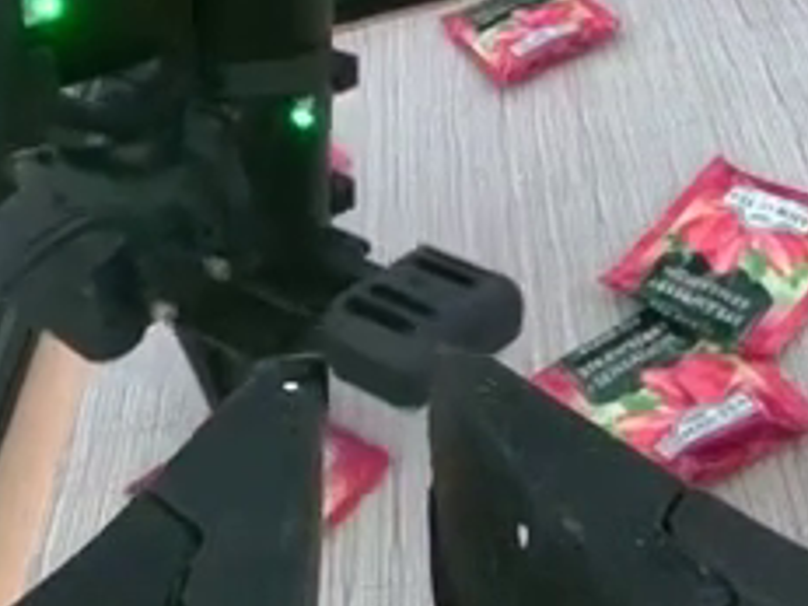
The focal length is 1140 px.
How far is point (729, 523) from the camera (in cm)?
6.8
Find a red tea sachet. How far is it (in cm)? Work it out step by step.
Pixel: (704, 404)
Edges: (594, 340), (773, 450)
Apparent size = √((773 − 594)² + (450 − 340)²) = 210 px
Physical size ≈ 6.9 cm
Depth = focal length × physical size / apparent size = 1140 × 6.9 / 210 = 37.5 cm
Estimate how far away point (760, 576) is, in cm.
6.2
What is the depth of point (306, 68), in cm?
30.1
